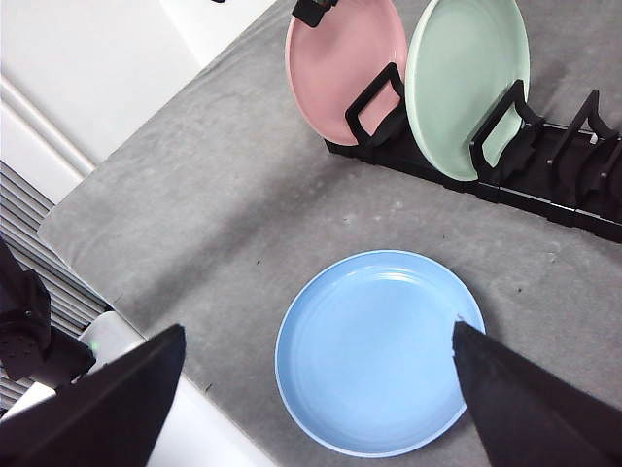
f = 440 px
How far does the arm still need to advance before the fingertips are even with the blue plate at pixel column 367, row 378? 8.9 inches
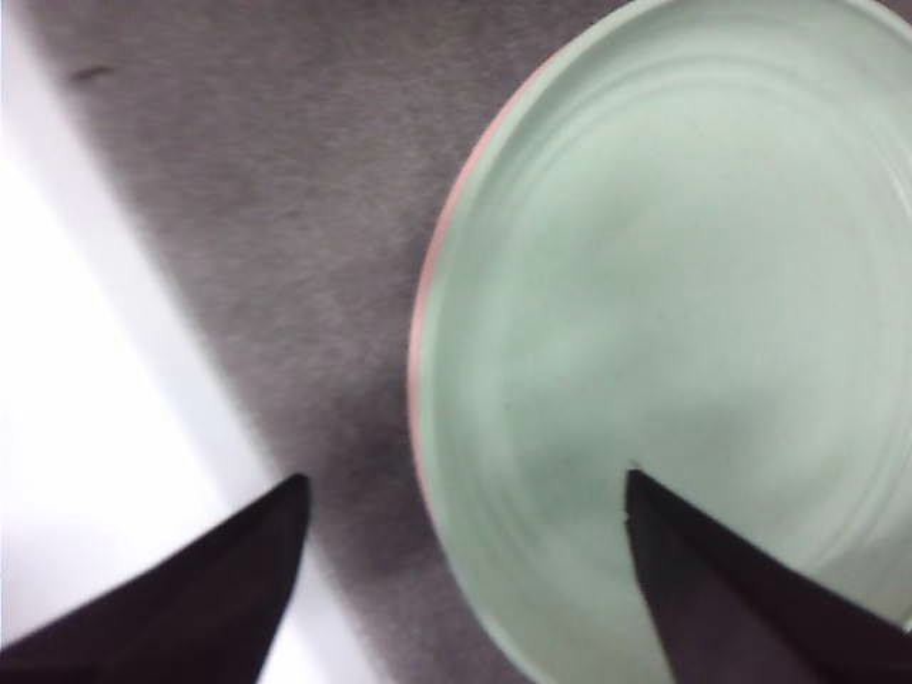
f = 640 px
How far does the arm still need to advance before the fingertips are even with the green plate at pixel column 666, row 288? 3.4 inches
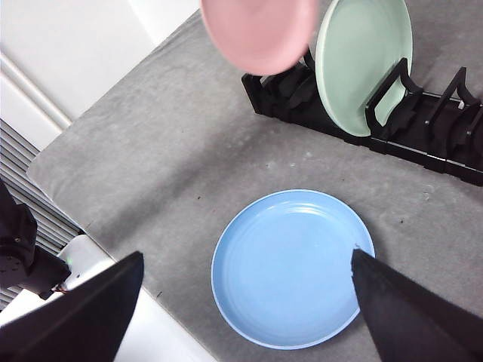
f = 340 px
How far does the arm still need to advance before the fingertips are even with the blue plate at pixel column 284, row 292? 8.9 inches
